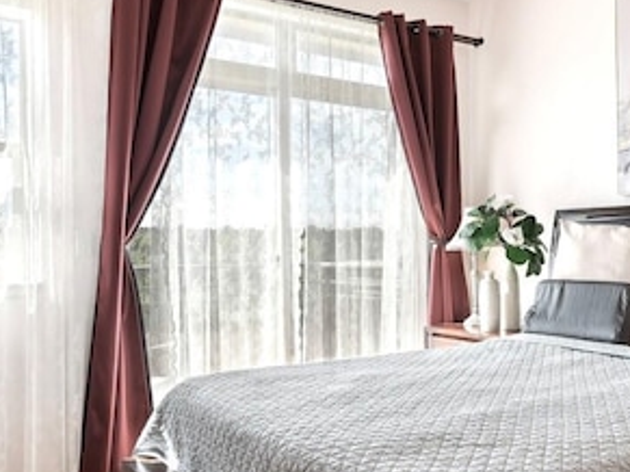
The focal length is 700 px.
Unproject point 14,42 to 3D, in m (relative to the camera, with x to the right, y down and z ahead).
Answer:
(-1.20, -0.79, 3.02)

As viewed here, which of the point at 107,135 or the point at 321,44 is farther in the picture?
the point at 321,44

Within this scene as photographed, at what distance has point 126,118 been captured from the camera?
10.3 ft

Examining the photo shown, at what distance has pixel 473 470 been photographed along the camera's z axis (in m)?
1.32

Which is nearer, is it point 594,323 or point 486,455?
point 486,455

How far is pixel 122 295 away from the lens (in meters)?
3.16

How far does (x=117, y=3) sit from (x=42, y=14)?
304 millimetres

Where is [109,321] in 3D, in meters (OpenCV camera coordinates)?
(-0.85, 0.36, 3.09)

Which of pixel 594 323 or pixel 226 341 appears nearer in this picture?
pixel 594 323

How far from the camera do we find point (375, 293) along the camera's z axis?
12.7 ft

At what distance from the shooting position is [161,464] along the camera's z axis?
7.54 ft

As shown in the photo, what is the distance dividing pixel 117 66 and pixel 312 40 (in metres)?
1.06

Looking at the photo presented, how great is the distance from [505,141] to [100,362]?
2565mm

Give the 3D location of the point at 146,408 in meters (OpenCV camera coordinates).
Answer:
(-0.73, 0.76, 3.21)

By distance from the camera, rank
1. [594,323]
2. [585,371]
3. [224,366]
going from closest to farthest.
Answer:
[585,371], [594,323], [224,366]

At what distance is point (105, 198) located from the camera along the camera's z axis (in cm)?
314

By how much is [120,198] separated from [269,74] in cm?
100

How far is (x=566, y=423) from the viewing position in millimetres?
1618

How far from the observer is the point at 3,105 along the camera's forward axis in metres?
2.99

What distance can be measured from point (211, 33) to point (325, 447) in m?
2.29

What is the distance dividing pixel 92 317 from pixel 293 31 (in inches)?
67.7

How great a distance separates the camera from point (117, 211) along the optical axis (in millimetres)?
3116

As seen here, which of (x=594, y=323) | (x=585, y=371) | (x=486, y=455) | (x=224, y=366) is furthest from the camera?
(x=224, y=366)
